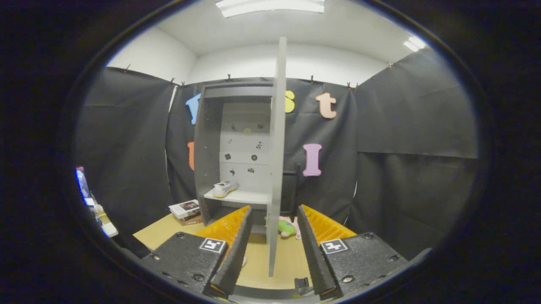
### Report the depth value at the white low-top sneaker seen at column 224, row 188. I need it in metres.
Roughly 0.627 m.

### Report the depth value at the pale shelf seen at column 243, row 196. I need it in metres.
Roughly 0.665 m.

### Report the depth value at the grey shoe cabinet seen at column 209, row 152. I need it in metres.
Roughly 0.702 m.

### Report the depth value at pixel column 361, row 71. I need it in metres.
Roughly 1.071 m.

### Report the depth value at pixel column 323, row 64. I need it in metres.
Roughly 1.108 m.

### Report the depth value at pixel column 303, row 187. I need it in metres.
Roughly 1.129 m.

